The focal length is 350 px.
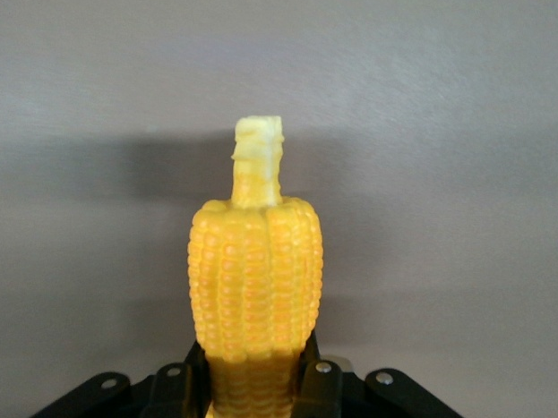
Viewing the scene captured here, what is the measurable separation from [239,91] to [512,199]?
14.1cm

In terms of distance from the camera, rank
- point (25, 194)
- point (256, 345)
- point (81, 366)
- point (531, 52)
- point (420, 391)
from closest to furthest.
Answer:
1. point (420, 391)
2. point (256, 345)
3. point (531, 52)
4. point (25, 194)
5. point (81, 366)

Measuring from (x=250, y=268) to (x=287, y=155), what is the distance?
0.070 m

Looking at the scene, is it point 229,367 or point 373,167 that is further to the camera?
point 373,167

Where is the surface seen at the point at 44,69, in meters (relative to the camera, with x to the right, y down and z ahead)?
(-0.109, -0.065, 0.161)

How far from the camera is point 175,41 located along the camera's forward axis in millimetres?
157

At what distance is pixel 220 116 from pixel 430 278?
0.435 feet

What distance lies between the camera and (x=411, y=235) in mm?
172

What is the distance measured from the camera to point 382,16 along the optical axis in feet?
0.497

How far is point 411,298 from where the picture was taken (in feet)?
0.589

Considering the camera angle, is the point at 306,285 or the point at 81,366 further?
the point at 81,366

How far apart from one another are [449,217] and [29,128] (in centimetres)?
20.9

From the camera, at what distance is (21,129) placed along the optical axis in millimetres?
167

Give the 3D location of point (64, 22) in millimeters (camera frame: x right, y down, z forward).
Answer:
(-97, -84, 156)

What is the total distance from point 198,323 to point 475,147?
146 millimetres

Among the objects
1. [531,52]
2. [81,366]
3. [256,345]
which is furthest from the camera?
[81,366]

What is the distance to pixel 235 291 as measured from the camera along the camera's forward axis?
0.115 meters

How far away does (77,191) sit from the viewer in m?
0.173

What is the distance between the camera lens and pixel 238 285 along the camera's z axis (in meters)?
0.115

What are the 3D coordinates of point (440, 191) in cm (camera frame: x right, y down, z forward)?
(7.8, -0.8, 16.7)

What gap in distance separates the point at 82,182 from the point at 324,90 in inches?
4.96

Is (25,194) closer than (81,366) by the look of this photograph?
Yes

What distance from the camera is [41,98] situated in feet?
0.538
